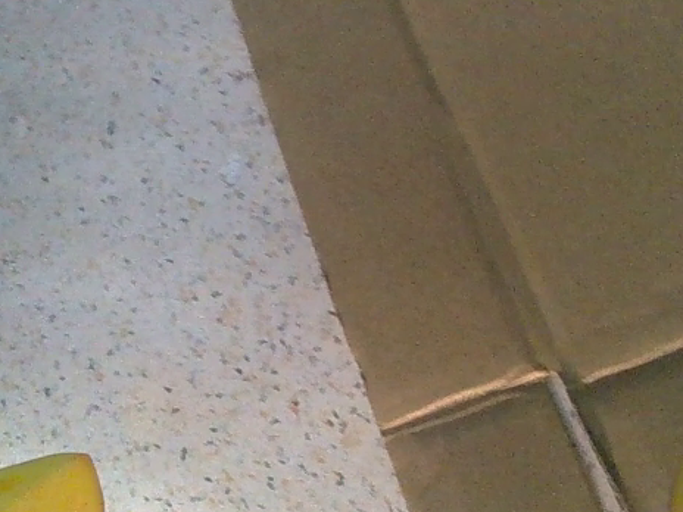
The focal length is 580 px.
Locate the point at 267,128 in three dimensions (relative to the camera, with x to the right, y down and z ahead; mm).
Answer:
(-24, -41, 189)

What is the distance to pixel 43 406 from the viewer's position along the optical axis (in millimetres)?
228

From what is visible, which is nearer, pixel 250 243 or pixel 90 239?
pixel 250 243

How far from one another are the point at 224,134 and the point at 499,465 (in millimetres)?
135

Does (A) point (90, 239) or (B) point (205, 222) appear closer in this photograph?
(B) point (205, 222)

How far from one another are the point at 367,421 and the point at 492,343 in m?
0.043

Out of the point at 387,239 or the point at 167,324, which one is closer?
the point at 387,239

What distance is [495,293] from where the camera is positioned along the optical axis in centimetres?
14.6

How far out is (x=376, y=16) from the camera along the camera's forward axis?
17.4 cm

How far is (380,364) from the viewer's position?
15.7 centimetres

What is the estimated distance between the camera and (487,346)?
0.477 ft

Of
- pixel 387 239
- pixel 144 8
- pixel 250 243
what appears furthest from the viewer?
pixel 144 8

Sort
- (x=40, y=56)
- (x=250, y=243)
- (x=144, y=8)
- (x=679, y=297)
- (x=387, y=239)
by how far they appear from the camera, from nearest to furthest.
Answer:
(x=679, y=297), (x=387, y=239), (x=250, y=243), (x=144, y=8), (x=40, y=56)

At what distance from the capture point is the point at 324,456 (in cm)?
16.6

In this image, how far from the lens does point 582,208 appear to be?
5.44 inches

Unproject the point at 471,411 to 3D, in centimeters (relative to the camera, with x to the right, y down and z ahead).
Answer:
(3.3, 4.0, 14.5)

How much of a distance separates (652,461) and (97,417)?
182mm

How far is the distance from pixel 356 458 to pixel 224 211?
0.295ft

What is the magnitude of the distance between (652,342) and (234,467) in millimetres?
126

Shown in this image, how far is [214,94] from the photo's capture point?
0.202m

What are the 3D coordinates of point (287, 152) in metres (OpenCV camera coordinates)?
(-0.017, -0.033, 0.184)

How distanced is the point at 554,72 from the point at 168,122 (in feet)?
0.440

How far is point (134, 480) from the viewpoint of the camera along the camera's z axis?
20.0 cm
